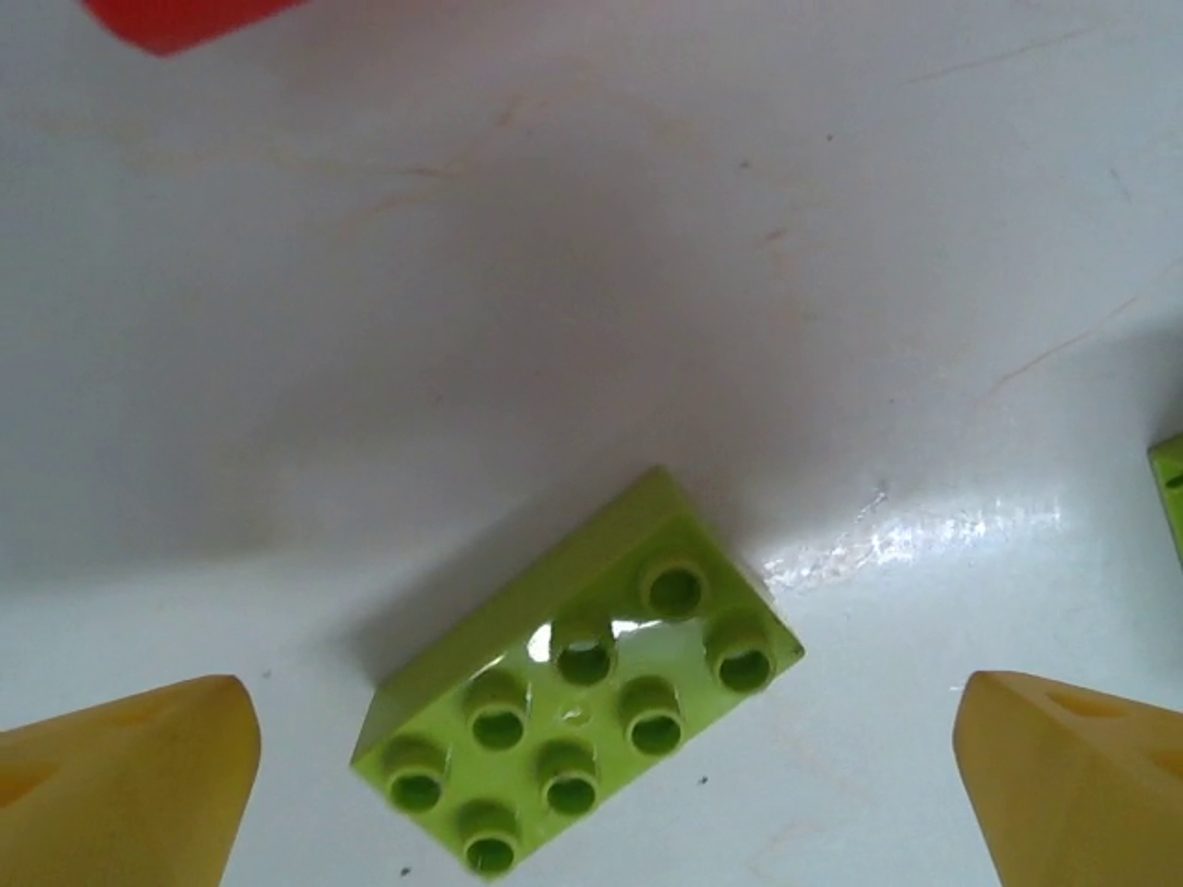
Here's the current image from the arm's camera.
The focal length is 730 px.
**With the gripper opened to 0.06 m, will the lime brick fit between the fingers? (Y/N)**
Y

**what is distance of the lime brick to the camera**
The depth is 0.105 m.

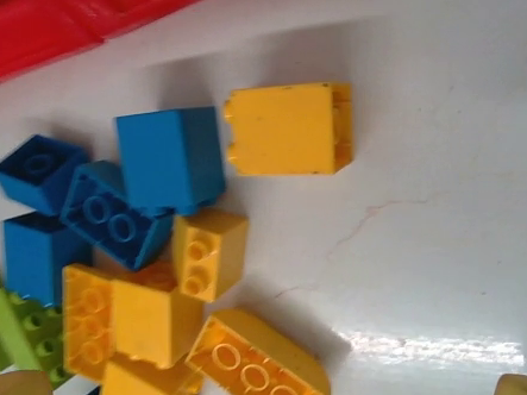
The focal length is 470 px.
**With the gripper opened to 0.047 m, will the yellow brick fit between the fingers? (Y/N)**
Y

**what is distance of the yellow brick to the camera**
The depth is 0.165 m.

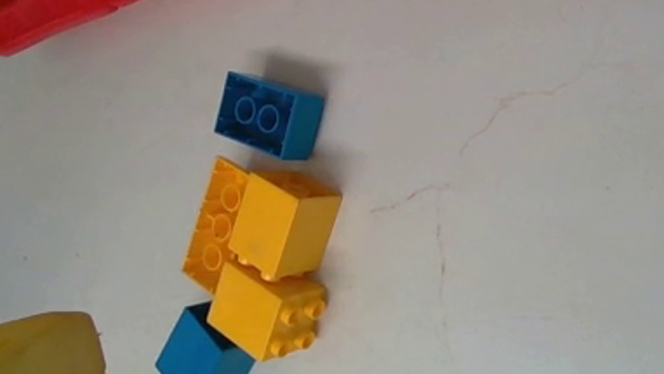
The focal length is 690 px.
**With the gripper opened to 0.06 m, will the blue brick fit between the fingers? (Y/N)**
Y

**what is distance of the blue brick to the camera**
The depth is 0.327 m.

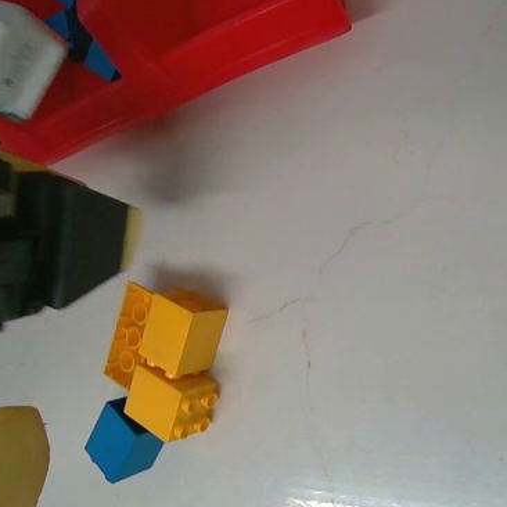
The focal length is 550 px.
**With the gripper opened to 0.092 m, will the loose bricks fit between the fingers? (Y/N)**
Y

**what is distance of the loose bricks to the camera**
The depth is 0.304 m.

